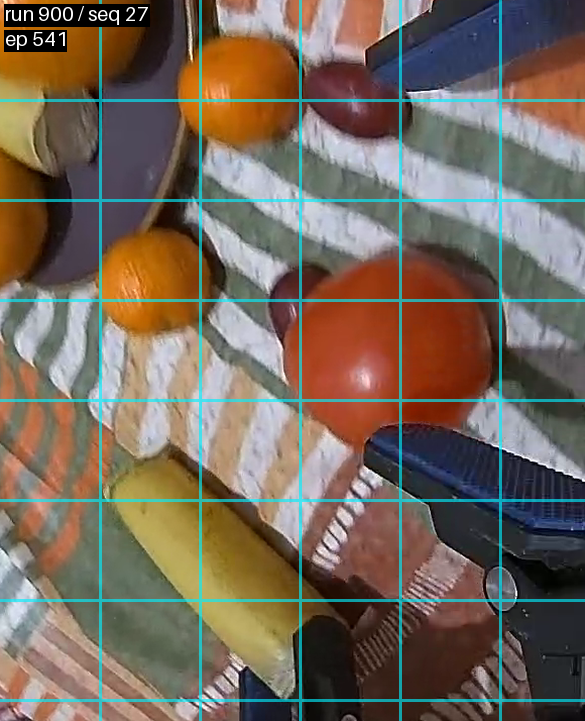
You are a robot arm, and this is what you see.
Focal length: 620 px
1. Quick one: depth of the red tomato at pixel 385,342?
5.3 inches
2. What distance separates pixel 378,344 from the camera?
5.3 inches
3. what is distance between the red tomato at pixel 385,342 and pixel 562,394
1.9 inches
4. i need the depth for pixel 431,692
7.4 inches
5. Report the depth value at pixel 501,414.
6.1 inches
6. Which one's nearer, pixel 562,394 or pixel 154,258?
pixel 562,394
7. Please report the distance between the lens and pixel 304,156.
6.7 inches
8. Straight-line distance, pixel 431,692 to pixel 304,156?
7.0 inches
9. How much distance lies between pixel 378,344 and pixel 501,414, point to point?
1.7 inches
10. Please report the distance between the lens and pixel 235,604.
7.7 inches
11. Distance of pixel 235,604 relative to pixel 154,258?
4.6 inches
